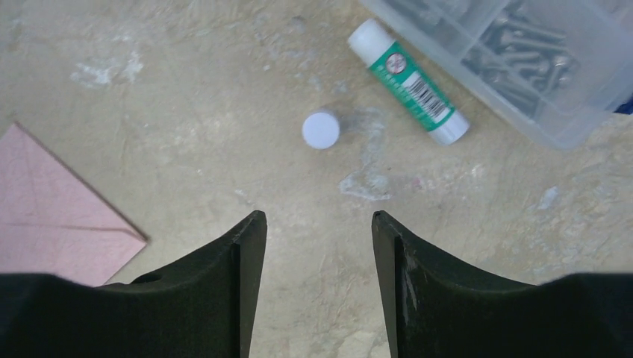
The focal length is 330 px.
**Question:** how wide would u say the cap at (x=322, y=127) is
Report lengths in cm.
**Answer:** 2.1 cm

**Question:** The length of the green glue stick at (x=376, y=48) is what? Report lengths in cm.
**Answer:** 7.6 cm

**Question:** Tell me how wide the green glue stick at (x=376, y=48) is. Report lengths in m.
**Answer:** 0.018 m

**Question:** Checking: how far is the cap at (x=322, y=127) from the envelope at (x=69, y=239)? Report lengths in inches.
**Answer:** 7.9 in

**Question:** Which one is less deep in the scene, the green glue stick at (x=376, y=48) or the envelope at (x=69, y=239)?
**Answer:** The green glue stick

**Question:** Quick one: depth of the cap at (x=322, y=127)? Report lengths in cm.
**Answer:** 17.1 cm

